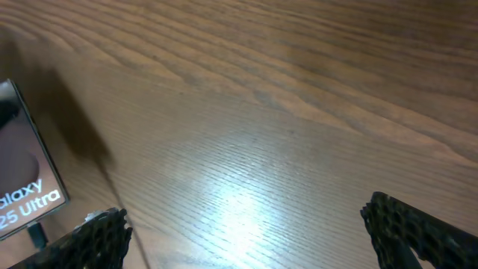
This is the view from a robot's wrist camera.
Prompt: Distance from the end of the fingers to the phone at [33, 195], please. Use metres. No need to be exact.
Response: About 0.27 m.

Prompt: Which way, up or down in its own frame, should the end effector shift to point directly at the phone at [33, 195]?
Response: Down.

